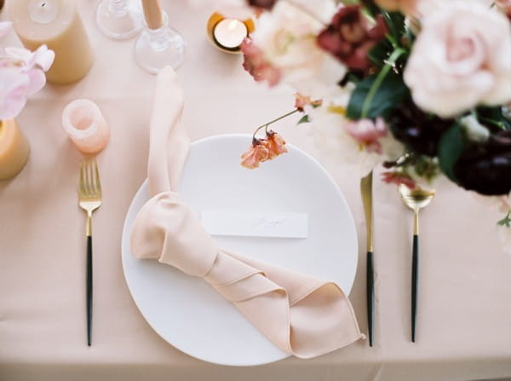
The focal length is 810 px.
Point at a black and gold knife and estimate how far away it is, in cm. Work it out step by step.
Location: (370, 270)
Edges: (367, 175), (370, 345)
Size in the image = sqrt((370 - 367)**2 + (345 - 175)**2) = 170 px
Real size ~ 20.1 cm
Distance = focal length * real size / size in the image = 810 * 20.1 / 170 = 95.8 cm
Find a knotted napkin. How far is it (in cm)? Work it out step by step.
Location: (227, 272)
Edges: (151, 118), (322, 354)
Size in the image = sqrt((322 - 151)**2 + (354 - 118)**2) = 291 px
Real size ~ 32.9 cm
Distance = focal length * real size / size in the image = 810 * 32.9 / 291 = 91.6 cm
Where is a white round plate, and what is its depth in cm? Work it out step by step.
Location: (241, 193)
Edges: (161, 336), (316, 162)
Size in the image = sqrt((316 - 161)**2 + (336 - 162)**2) = 233 px
Real size ~ 27.4 cm
Distance = focal length * real size / size in the image = 810 * 27.4 / 233 = 95.3 cm
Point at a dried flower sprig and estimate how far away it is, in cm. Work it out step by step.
Location: (265, 145)
Edges: (245, 167), (296, 108)
Size in the image = sqrt((296 - 245)**2 + (167 - 108)**2) = 78 px
Real size ~ 8.2 cm
Distance = focal length * real size / size in the image = 810 * 8.2 / 78 = 85.2 cm
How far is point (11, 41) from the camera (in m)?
1.029
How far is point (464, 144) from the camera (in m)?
0.645
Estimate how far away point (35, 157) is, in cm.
100.0
